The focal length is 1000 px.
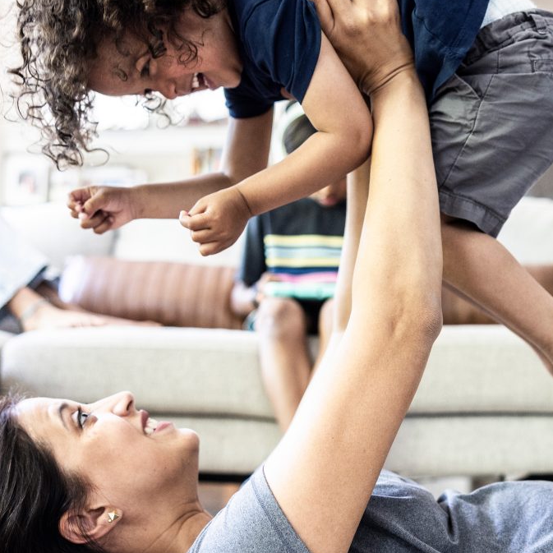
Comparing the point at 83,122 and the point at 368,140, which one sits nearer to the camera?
the point at 368,140

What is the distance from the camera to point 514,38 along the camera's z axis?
124 cm

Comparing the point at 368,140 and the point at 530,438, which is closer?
the point at 368,140

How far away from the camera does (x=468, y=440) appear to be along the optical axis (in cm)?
225

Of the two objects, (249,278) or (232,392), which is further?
(249,278)

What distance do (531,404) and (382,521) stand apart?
53.7 inches

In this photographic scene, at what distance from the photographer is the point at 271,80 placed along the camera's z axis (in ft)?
4.08

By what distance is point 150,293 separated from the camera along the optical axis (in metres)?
2.78

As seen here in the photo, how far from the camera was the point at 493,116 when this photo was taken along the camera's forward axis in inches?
48.2

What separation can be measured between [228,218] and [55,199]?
4.13m

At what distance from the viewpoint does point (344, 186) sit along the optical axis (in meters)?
2.34

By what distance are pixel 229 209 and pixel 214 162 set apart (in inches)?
158

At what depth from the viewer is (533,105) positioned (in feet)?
4.08

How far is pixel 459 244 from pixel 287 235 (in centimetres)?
138

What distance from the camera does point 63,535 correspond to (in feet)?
3.25

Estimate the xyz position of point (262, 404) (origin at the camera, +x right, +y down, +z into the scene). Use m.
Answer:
(-0.03, 0.29, 2.25)

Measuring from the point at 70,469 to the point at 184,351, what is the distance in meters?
1.25

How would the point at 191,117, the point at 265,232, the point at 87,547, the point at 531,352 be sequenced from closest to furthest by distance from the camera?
the point at 87,547 → the point at 531,352 → the point at 265,232 → the point at 191,117

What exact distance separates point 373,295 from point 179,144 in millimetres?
4189

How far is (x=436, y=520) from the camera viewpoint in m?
0.97

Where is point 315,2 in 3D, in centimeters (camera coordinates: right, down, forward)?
(4, -30, 113)

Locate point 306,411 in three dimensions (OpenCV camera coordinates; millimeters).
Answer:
(26, 121, 888)

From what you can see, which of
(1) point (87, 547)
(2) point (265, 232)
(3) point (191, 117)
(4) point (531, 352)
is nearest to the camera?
(1) point (87, 547)
